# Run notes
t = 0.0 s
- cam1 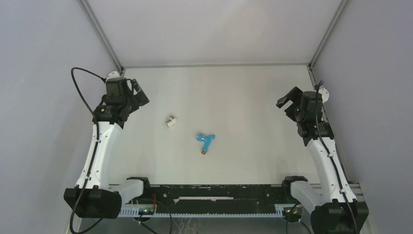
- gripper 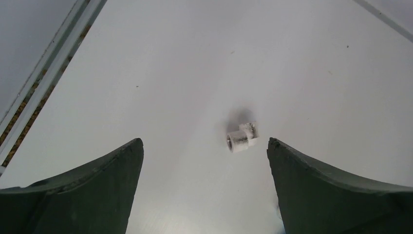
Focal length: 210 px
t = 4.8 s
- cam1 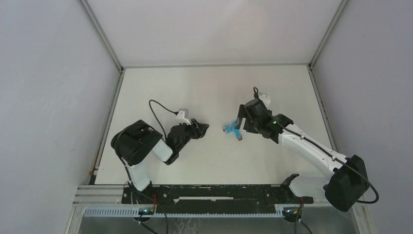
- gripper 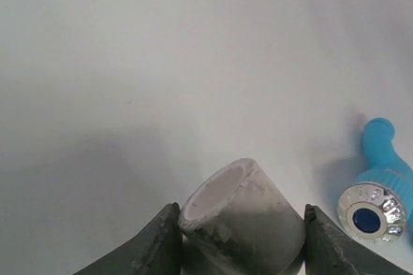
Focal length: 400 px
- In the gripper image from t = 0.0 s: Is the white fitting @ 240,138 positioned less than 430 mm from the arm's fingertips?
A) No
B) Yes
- B
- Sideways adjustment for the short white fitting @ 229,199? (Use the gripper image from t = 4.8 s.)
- 4 mm to the left
